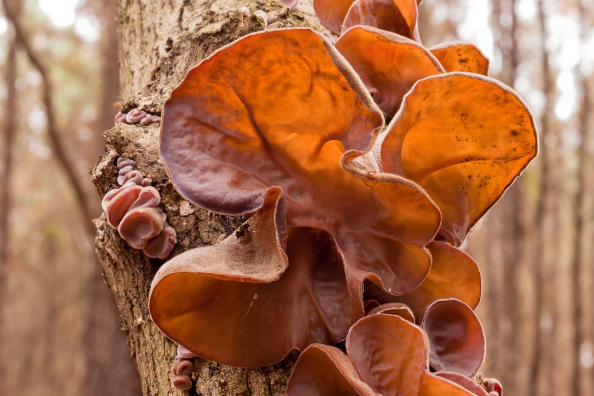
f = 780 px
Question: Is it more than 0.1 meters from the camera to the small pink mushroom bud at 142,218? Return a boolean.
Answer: True

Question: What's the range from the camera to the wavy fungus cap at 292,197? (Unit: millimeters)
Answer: ~217 millimeters.

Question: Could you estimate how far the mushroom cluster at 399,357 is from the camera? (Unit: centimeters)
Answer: ~19.8 centimeters.

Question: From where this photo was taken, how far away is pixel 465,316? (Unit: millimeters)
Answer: ~217 millimeters.

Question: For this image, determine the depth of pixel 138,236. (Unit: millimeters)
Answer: ~227 millimeters.

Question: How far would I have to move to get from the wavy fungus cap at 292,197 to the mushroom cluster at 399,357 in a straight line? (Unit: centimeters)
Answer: ~5.3 centimeters.

